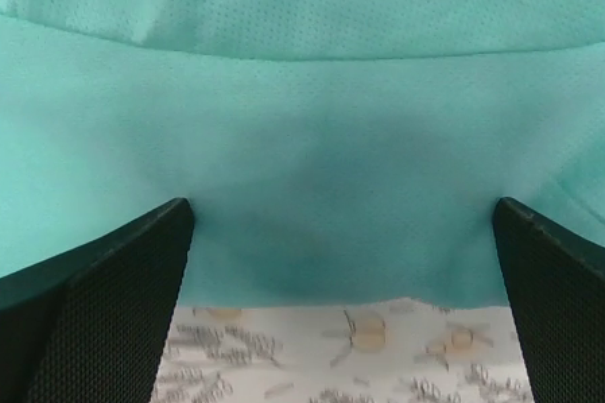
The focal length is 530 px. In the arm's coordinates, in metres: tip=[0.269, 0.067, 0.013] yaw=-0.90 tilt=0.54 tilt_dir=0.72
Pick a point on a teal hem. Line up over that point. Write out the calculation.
Teal hem: at (346, 151)
Where the gripper would land: (342, 209)
Gap right in the image ≈ 0.001 m
Gap up in the image ≈ 0.018 m
Image right, in the arm's axes = (cos(yaw), sin(yaw)) = (cos(-0.90), sin(-0.90)) = (0.622, -0.783)
Image up, in the arm's axes = (-sin(yaw), cos(yaw)) = (0.783, 0.622)
Move = gap right · image right + gap up · image up = 0.001 · (0.622, -0.783) + 0.018 · (0.783, 0.622) = (0.015, 0.010) m
New position = tip + move = (0.269, 0.067) + (0.015, 0.010) = (0.284, 0.077) m
Length of the move = √(0.015² + 0.010²) = 0.018 m
Lined up to begin with (within 0.02 m)? 0.018 < 0.02, so yes
